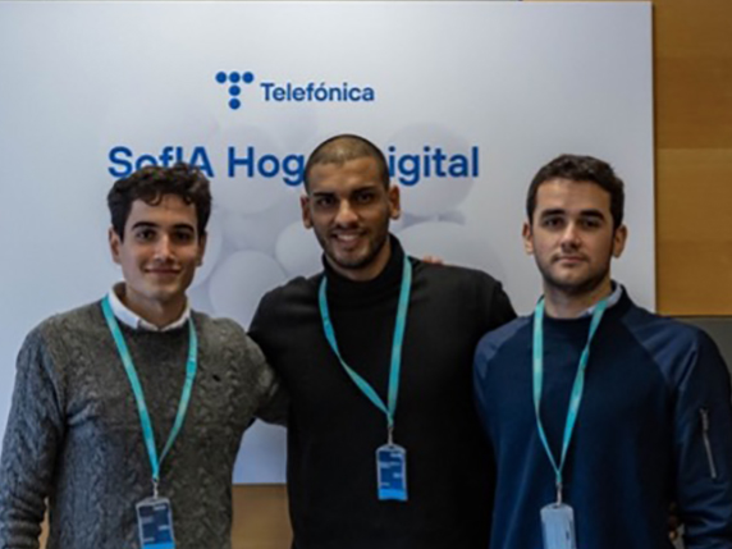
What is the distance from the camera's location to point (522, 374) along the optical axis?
219 centimetres

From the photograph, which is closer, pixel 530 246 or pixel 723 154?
pixel 530 246

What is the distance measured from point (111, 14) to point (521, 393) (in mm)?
1681

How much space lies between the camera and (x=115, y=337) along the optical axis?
212 centimetres

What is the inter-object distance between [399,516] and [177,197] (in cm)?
94

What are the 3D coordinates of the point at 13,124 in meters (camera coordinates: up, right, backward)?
(0.46, -1.07, -2.76)

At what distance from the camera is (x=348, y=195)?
2.30m

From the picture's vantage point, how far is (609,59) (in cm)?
292

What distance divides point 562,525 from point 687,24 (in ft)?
5.62

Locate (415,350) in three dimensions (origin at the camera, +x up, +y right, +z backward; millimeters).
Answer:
(-189, 122, -2337)

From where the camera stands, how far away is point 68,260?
9.08 feet

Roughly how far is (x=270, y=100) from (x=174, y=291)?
92 centimetres

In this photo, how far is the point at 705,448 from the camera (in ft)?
6.73

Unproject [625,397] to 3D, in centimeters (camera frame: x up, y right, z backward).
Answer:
(-27, 57, -208)

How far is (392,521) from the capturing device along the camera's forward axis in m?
2.27

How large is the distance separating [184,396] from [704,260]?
1737 mm

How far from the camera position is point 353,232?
7.50 ft

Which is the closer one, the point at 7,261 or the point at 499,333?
the point at 499,333

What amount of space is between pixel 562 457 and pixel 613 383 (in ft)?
0.66

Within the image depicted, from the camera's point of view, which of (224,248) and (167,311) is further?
(224,248)

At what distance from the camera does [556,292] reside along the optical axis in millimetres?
2203
